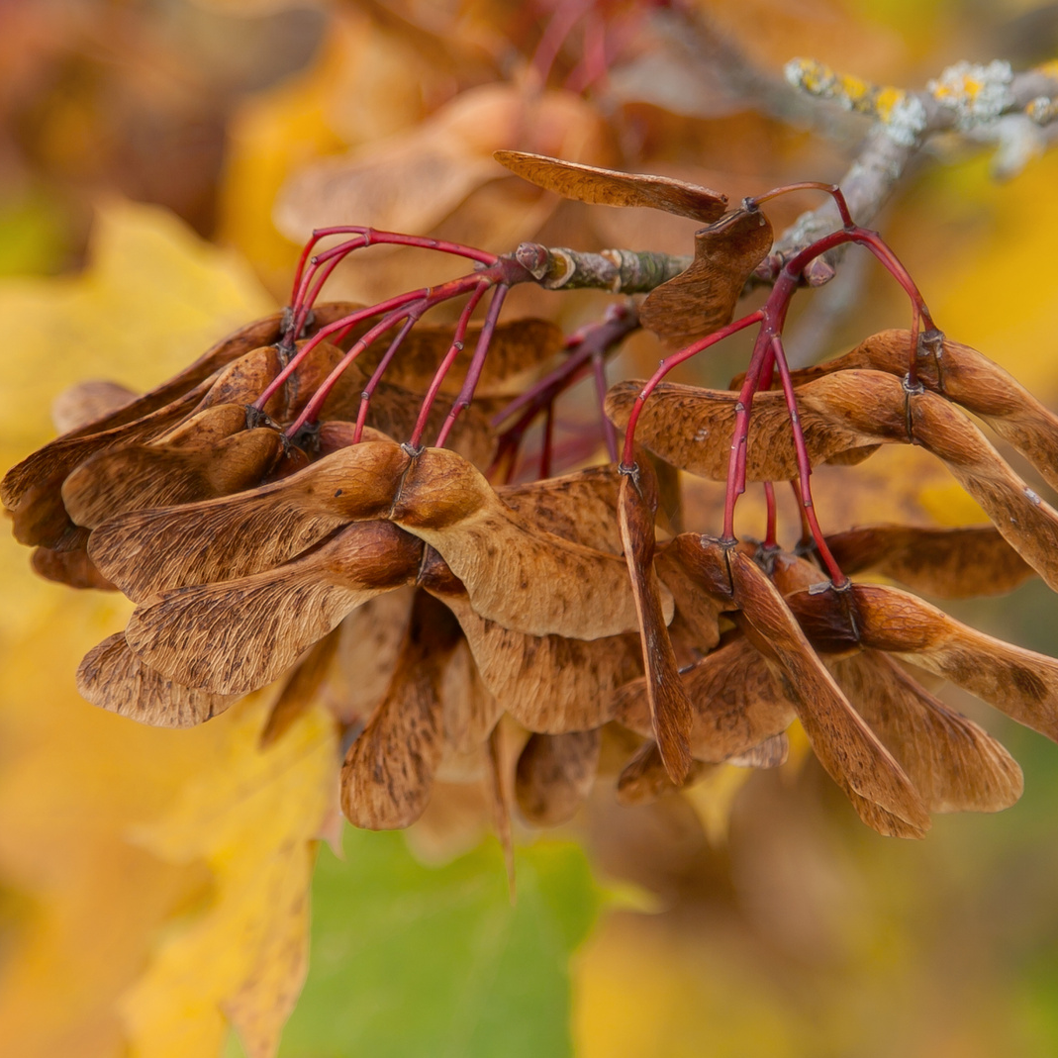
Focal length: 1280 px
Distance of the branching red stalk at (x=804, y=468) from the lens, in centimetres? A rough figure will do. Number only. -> 12
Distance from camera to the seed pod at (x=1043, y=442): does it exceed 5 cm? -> yes
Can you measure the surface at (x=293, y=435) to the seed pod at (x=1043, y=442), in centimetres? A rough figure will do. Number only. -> 7
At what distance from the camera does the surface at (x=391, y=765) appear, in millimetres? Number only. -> 130
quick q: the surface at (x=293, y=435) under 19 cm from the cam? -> yes
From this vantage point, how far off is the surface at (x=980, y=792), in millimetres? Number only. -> 119
